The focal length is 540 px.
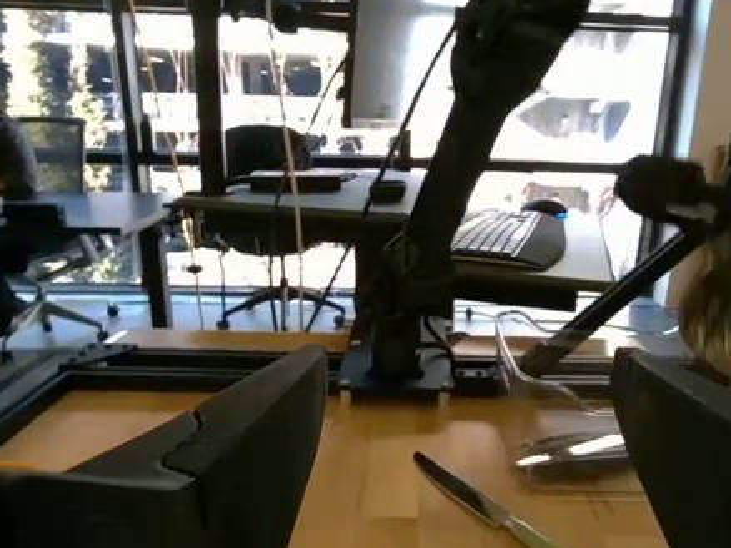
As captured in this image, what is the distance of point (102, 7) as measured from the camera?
3.139 meters

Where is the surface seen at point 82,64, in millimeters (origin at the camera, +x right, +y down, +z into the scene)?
(-1603, -1198, 3225)

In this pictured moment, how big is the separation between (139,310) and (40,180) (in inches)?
34.52

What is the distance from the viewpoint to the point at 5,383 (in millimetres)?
2468

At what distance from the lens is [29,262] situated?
8.265 ft

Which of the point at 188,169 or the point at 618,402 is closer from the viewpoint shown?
the point at 618,402

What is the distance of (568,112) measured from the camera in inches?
128.54

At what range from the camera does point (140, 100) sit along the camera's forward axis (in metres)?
3.263

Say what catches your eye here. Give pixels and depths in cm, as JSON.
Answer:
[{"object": "knife", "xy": [488, 512], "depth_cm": 42.2}]

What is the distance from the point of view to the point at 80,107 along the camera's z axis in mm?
3290

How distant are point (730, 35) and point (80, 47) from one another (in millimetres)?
3648

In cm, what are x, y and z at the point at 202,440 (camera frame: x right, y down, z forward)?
(-2.0, 2.0, 6.8)

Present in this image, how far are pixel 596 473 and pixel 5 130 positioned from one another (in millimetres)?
2754

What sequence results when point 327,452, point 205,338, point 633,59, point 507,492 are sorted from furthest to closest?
point 633,59
point 205,338
point 327,452
point 507,492

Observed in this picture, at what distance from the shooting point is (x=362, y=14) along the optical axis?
81.6 cm

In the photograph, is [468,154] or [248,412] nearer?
[248,412]

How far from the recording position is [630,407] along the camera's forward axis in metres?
0.093

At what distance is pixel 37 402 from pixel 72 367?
61 mm
